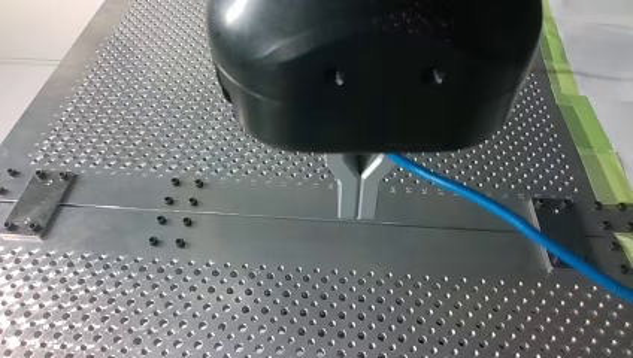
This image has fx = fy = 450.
[request] What's the as-the-crow-flies distance from the surface at <305, 278> to the surface at <429, 342>? (in centimeters) Tell me briefly.
[reply] It comes to 14.3 centimeters.
[request] Does the surface at <220, 129> sit beyond the 90 centimeters mark from the camera? Reply YES or NO.
[reply] NO.
[request] Depth to the surface at <429, 342>, please. (in centimeters) Tell me briefly.
[reply] 45.1 centimeters.
[request] What is the true 3D distance from the surface at <153, 306> to the surface at <220, 129>? (in centimeters) Tell me briefly.
[reply] 27.3 centimeters or so.
